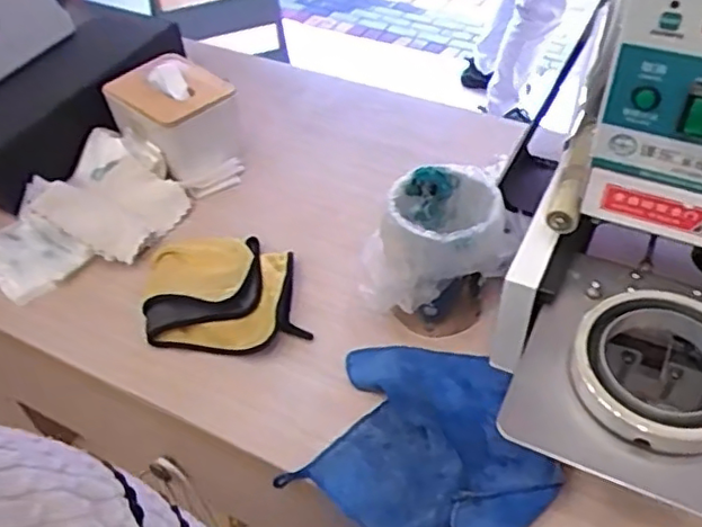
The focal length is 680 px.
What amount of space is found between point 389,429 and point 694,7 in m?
0.42

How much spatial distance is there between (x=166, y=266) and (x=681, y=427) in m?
0.54

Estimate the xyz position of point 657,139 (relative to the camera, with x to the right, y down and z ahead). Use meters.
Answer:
(0.206, -0.084, 0.457)

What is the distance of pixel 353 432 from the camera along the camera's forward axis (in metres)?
0.64

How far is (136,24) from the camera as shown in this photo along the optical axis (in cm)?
98.4

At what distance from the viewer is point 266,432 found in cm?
65.5

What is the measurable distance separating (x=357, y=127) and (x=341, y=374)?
1.410ft

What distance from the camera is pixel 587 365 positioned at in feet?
1.54

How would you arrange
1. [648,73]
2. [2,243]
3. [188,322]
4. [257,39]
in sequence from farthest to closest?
[257,39], [2,243], [188,322], [648,73]

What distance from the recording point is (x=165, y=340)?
713 mm

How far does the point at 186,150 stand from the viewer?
0.86 meters

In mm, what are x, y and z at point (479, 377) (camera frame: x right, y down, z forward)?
(126, 112, 671)

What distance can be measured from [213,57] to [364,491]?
79.1 cm

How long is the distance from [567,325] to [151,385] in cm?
41.8

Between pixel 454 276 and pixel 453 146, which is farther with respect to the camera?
pixel 453 146

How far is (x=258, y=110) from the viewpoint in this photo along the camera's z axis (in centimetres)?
97.9

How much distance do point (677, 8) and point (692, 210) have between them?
0.15 m

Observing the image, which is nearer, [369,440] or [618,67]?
[618,67]

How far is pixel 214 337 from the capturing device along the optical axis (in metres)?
0.71

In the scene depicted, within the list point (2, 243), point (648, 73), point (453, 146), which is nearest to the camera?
point (648, 73)

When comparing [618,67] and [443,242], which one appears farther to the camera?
[443,242]

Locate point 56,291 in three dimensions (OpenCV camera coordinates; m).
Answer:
(-0.334, 0.031, 0.778)

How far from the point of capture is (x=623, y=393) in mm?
458
